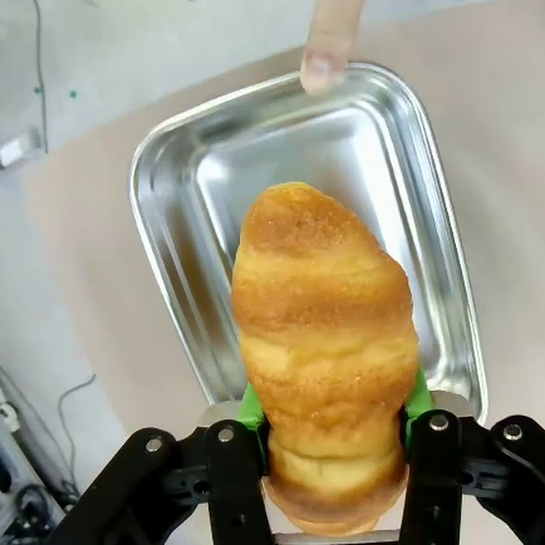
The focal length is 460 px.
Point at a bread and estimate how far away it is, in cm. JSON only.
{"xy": [324, 318], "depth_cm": 10.6}
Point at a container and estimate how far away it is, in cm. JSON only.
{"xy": [387, 176], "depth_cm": 21.7}
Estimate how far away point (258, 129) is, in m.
0.218
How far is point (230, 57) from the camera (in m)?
1.071
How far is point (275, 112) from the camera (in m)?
0.208
